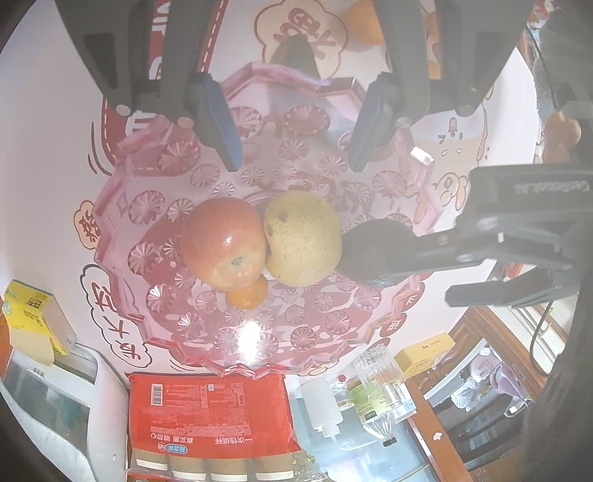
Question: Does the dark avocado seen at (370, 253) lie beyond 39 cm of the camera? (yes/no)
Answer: no

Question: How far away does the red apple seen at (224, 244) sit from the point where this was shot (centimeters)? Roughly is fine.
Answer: That's 14 cm.

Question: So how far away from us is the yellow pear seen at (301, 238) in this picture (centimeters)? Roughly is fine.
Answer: The camera is 14 cm from the yellow pear seen at (301, 238).

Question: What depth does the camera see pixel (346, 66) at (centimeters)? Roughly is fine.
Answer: 16 cm from the camera.

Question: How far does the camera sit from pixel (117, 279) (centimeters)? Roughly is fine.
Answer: Approximately 13 cm.

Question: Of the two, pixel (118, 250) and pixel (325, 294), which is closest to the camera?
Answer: Pixel (118, 250) is nearer.

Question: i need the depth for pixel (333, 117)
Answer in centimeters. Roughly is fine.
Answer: I'd estimate 12 cm.

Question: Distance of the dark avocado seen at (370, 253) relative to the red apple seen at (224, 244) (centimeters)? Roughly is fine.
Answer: 10 cm or so.

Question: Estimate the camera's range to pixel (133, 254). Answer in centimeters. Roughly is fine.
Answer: 14 cm from the camera.

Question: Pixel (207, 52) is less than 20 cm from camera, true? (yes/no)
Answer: yes

